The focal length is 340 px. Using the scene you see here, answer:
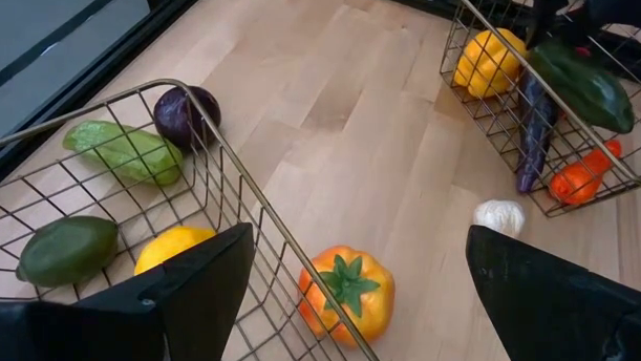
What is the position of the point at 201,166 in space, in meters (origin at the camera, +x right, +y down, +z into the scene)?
(-0.135, -0.016, 0.385)

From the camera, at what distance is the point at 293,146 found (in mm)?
410

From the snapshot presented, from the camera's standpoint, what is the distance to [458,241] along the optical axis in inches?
14.33

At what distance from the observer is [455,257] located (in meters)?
0.35

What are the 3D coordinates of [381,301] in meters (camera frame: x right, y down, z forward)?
(0.047, 0.095, 0.265)

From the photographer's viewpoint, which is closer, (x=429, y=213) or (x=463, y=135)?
(x=429, y=213)

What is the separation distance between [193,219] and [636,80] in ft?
2.24

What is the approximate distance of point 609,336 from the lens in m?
0.06

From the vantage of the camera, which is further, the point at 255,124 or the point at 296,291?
the point at 255,124

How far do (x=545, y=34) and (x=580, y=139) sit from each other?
0.19 meters

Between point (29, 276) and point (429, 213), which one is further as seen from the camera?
point (429, 213)

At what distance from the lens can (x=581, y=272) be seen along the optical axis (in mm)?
75

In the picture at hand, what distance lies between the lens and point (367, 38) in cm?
53.1

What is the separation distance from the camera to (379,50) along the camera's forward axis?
1.700 feet

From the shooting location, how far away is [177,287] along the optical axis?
2.68 inches

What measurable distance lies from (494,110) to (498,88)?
0.135ft

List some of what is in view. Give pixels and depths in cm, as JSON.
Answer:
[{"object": "aubergine", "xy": [532, 121], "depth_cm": 39.9}]

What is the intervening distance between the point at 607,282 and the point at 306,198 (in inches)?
12.35
